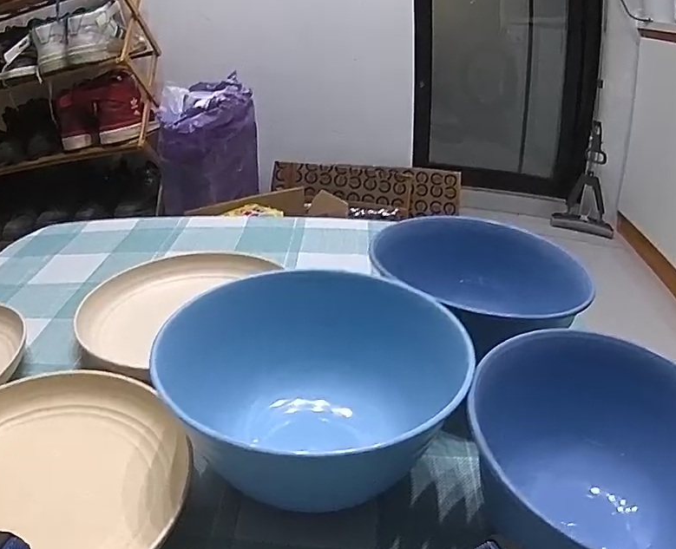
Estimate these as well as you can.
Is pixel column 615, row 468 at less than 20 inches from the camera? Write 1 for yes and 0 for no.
1
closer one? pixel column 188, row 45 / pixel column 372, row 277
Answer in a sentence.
Between pixel column 188, row 45 and pixel column 372, row 277, the one that comes first in depth is pixel column 372, row 277.
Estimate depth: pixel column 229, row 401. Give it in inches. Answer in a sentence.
The image puts pixel column 229, row 401 at a depth of 12.4 inches.
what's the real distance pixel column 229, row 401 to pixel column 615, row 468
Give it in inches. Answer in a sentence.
Going straight from pixel column 229, row 401 to pixel column 615, row 468 covers 9.7 inches.
